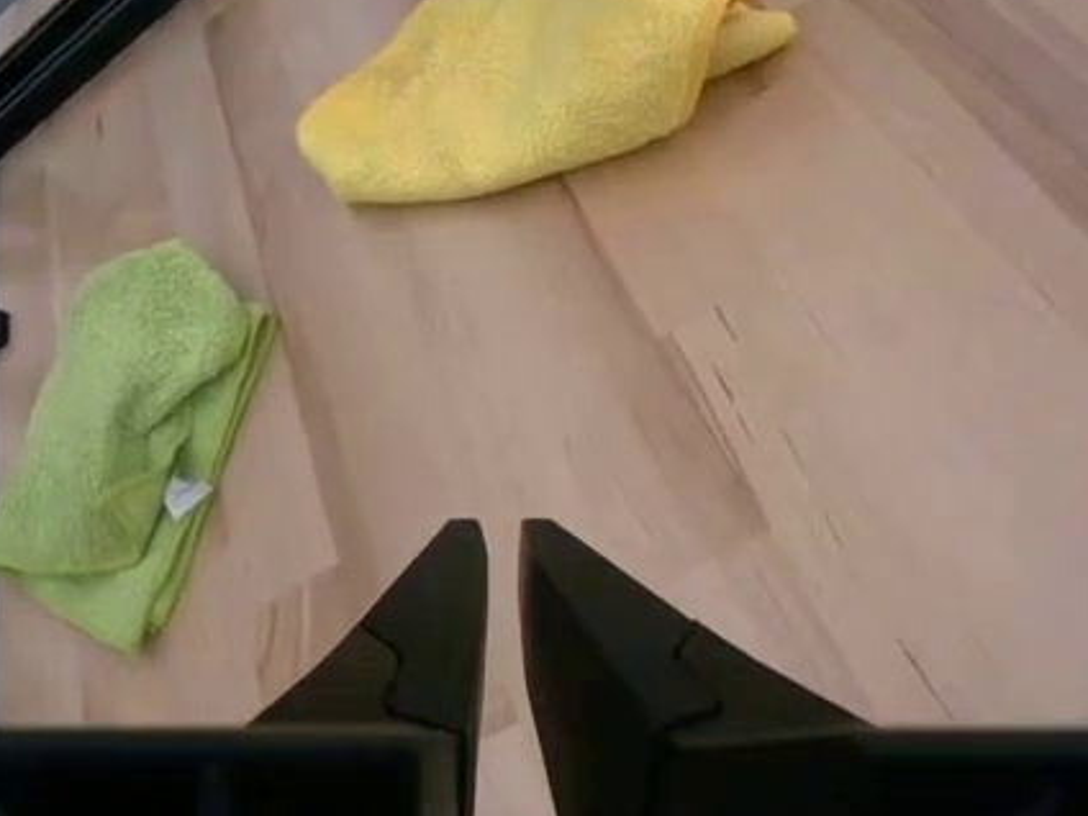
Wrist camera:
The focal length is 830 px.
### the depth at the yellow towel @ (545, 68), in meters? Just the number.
0.314

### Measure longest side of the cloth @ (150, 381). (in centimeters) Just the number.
16.7

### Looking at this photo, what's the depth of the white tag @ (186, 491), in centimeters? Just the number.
34.5

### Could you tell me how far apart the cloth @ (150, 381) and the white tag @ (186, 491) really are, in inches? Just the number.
2.1

